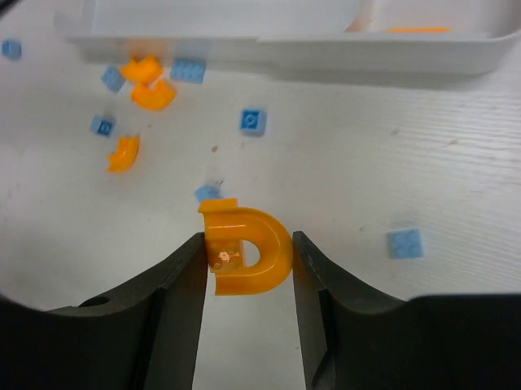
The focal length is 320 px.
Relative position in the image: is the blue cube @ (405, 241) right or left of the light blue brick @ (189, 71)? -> right
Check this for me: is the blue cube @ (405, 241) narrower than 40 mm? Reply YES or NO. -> YES
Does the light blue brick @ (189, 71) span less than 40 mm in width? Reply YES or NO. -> YES
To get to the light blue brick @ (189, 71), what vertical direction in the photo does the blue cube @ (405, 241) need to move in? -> up
